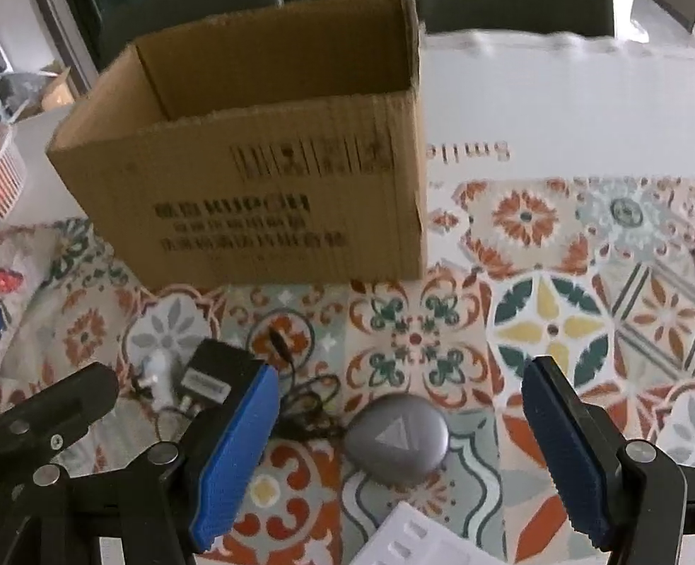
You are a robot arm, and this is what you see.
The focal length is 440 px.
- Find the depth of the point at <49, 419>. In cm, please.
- 10.4 centimeters
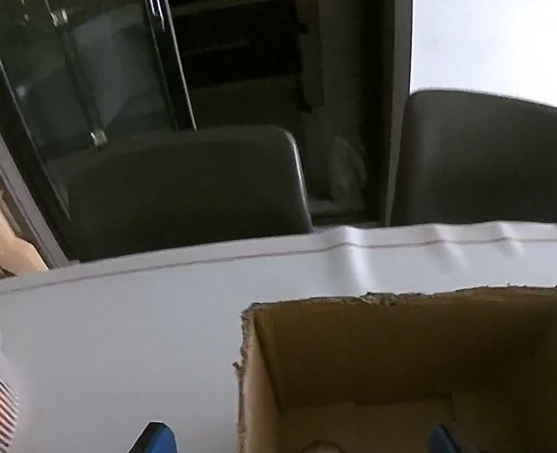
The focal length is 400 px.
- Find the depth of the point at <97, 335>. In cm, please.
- 44.1 centimeters
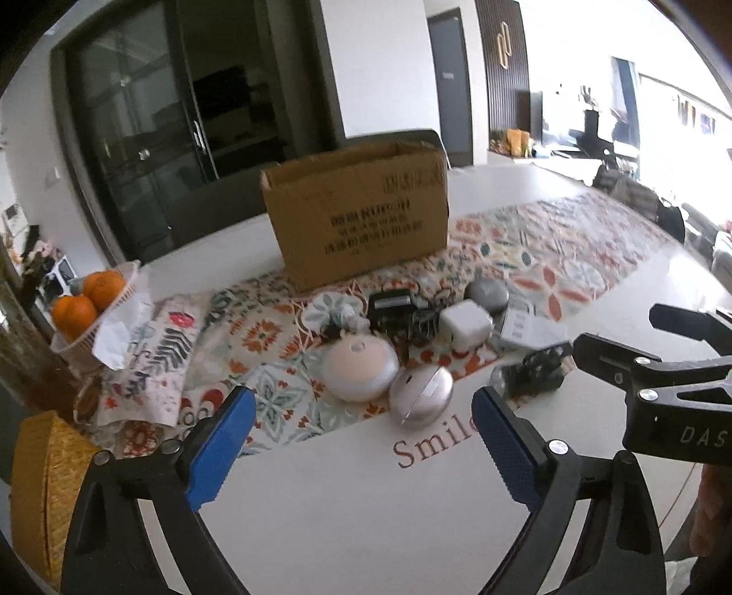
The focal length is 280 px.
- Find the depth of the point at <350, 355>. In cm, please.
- 25.2 centimeters
